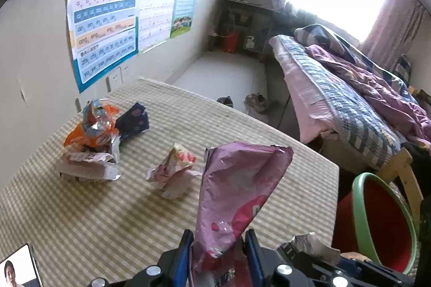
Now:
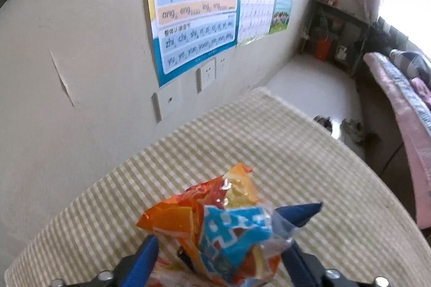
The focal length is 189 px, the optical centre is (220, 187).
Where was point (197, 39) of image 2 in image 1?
[104, 55]
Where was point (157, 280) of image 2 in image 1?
[68, 154]
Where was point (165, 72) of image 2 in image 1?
[83, 82]
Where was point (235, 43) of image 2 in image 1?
[136, 52]
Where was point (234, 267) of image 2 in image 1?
[89, 119]
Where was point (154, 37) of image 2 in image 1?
[74, 58]
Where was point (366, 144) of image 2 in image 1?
[269, 111]
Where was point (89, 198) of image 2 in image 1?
[40, 148]
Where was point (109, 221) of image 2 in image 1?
[50, 153]
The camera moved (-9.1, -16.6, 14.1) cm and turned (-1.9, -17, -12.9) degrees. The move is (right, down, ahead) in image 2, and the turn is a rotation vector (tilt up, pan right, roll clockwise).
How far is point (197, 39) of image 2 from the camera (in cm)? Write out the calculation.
Same point in image 1: (104, 55)
Lens distortion: too large to triangulate
Depth ≈ 38.3 cm
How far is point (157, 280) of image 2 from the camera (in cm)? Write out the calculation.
Same point in image 1: (68, 154)
Lens distortion: too large to triangulate
Depth ≈ 12.1 cm
